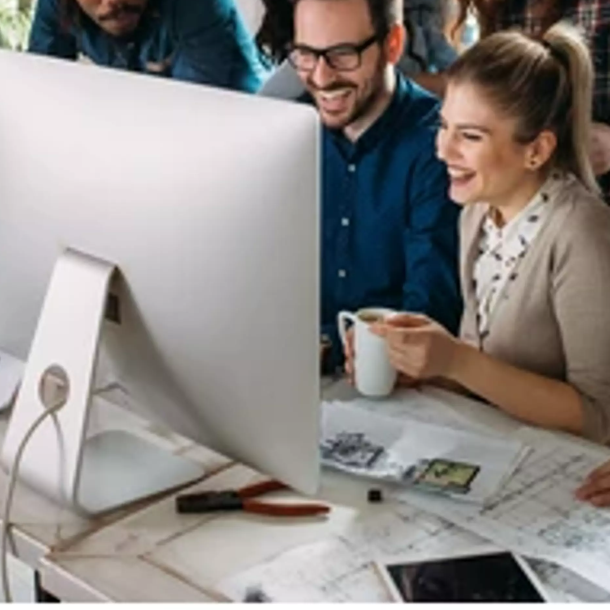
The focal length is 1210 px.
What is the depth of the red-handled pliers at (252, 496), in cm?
116.3
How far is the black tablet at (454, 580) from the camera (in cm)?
104.2
